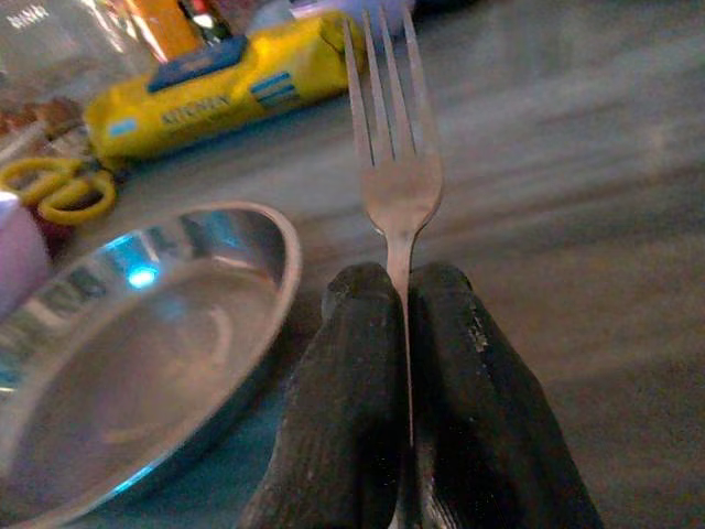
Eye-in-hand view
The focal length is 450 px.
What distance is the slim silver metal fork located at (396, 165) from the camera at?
The slim silver metal fork located at (396, 165) sits about 13.0 centimeters away.
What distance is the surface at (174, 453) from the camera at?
The surface at (174, 453) sits about 12.1 centimeters away.
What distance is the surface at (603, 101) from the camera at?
The surface at (603, 101) sits about 21.9 centimeters away.
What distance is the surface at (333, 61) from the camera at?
The surface at (333, 61) sits about 31.9 centimeters away.
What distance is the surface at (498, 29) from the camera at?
The surface at (498, 29) sits about 35.8 centimeters away.
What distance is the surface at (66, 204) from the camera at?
The surface at (66, 204) sits about 33.7 centimeters away.
